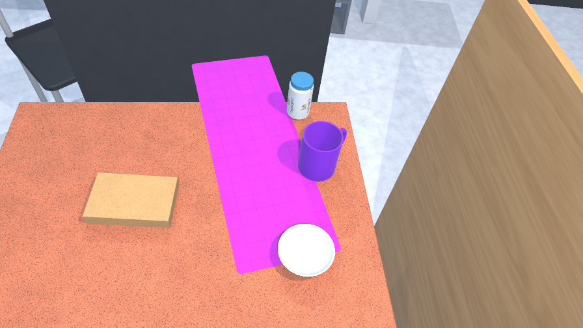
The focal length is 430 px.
Query: What distance separates the bowl seen at column 306, row 250 from the camera?
Result: Close to 0.893 meters.
Query: Depth to the mug seen at column 322, row 140, please.
Result: Close to 1.021 meters.
Query: Estimate how far the box seen at column 132, row 200 lies from the point at column 151, row 179 in the physical scene.
Result: About 0.063 meters, straight-line.
Query: how much deeper in the frame is the jar seen at column 300, row 95 than the box seen at column 132, row 200
Result: 0.143 meters more distance.
Query: Check: the point at column 557, row 207 nearer than 0.98 meters to camera? Reply YES or NO.
Result: YES
Query: How much distance lies between the mug seen at column 322, row 140 and the point at column 377, row 138, point to point?
Result: Around 1.319 meters, point to point.
Query: Which sits further from the lens, the point at column 291, row 231 or the point at column 166, row 55?
Result: The point at column 166, row 55.
Query: Please verify whether the lens is less than 2.1 meters from the point at column 291, row 64. Reply YES or NO.
Result: YES
